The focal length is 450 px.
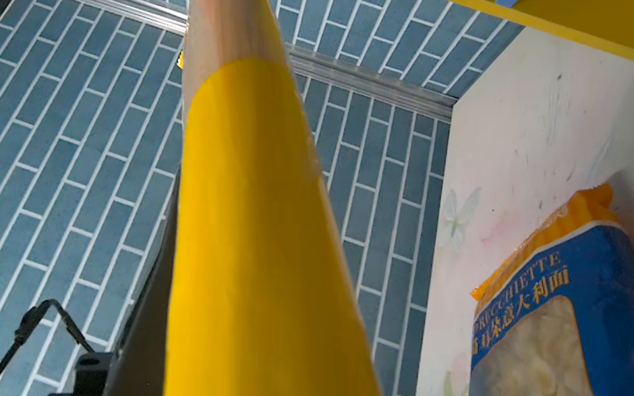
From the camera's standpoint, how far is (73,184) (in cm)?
68.2

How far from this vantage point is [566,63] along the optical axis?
502 millimetres

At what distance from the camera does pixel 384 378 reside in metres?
0.706

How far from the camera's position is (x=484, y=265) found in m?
0.559

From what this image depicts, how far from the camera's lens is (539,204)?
0.487 meters

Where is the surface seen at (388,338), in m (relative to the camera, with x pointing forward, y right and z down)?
(0.723, 0.100, 0.192)

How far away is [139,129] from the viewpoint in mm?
732

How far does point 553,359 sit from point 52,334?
602 mm

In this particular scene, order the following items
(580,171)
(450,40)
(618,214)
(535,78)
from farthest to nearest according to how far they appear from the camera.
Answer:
(450,40) > (535,78) > (580,171) > (618,214)

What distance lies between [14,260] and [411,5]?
681 mm

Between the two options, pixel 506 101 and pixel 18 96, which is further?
pixel 18 96

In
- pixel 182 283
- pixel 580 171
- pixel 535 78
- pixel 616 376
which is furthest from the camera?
pixel 535 78

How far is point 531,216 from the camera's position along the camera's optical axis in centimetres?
49.3

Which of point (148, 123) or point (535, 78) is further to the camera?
point (148, 123)

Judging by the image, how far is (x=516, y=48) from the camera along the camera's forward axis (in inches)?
24.65

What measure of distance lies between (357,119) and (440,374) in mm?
408

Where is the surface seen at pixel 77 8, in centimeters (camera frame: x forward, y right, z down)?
(77.2, -44.4, -32.7)

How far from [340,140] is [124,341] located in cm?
70.1

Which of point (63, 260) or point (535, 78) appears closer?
point (535, 78)

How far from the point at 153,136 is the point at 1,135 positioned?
240 millimetres

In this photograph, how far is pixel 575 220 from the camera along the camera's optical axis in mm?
371

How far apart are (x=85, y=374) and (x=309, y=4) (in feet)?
2.183

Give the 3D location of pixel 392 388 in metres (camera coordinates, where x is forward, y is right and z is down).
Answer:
(0.704, 0.103, 0.251)
